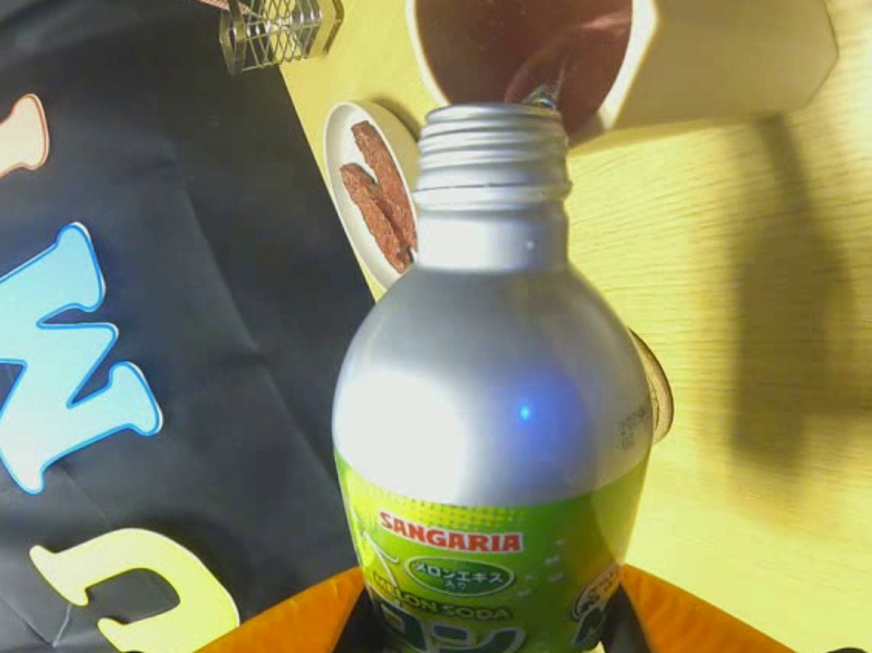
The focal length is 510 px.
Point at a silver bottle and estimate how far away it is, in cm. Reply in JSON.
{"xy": [491, 412], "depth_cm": 7.5}
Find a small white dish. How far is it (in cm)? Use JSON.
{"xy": [371, 189], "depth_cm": 42.6}
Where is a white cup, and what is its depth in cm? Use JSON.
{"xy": [618, 11], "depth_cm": 13.0}
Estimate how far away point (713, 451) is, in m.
0.266
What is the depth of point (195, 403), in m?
0.575
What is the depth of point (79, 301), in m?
0.504
